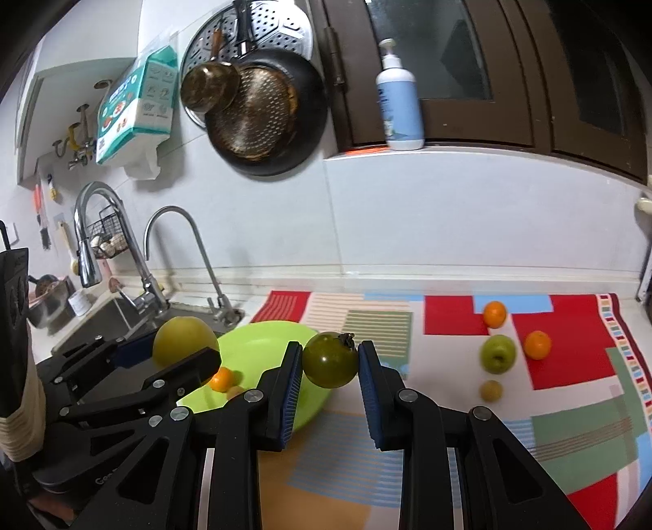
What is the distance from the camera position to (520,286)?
34.2cm

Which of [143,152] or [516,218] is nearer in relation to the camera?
[516,218]

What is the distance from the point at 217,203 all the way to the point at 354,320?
35.4 centimetres

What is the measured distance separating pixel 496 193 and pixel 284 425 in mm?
397

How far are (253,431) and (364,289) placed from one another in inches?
15.40

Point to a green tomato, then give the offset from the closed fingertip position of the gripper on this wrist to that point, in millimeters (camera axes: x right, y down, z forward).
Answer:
[331,360], offset (0, -1, -21)

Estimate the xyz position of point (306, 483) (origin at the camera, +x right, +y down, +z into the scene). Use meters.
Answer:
(-0.023, 0.199, 0.186)

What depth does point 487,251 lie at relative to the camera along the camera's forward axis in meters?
0.354

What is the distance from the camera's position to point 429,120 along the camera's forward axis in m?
0.334

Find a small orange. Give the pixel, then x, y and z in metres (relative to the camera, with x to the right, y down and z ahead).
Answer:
(222,378), at (-0.140, 0.129, 0.289)

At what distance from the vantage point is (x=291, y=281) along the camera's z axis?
48.6 centimetres

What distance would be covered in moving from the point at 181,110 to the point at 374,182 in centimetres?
42.6

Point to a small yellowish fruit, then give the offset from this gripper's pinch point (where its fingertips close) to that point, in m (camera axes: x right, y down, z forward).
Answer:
(490,391), offset (0.180, 0.088, 0.091)

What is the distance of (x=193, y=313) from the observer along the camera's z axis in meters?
0.532

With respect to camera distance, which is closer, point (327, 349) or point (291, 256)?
point (327, 349)

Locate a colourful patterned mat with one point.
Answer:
(571, 366)

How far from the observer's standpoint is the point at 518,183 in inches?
11.06

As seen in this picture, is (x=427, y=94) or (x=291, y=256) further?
(x=291, y=256)

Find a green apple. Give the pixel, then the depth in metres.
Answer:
[497, 354], 0.240 metres

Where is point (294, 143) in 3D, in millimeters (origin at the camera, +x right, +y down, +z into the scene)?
(-52, -201, 327)

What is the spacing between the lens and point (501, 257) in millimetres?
349

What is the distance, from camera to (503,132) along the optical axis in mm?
296
